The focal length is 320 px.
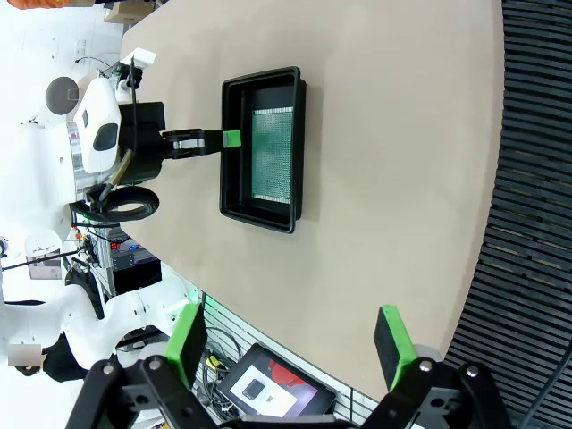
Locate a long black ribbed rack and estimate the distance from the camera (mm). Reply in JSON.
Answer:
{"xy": [535, 179], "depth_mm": 190}

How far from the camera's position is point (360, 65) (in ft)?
0.977

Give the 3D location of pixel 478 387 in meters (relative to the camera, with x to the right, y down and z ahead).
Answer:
(0.059, 0.050, 0.076)

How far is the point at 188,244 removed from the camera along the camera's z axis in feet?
1.968

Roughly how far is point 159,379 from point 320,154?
30.8 centimetres

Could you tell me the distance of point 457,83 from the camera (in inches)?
9.29

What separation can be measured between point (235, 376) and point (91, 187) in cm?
56.4

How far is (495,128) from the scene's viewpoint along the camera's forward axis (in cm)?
22.1

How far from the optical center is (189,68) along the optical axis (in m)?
0.508

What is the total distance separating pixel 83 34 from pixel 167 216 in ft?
10.561

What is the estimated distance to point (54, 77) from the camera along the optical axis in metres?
2.363

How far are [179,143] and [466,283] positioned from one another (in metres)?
0.334

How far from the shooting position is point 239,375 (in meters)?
0.679

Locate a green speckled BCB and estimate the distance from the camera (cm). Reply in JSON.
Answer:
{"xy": [273, 151], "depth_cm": 40.4}

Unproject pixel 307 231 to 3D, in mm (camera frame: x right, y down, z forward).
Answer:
(27, 10, 387)

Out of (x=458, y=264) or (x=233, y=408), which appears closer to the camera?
(x=458, y=264)

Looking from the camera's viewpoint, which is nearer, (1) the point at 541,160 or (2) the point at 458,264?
(1) the point at 541,160

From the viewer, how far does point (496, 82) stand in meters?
0.210

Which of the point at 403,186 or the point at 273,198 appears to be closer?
the point at 403,186
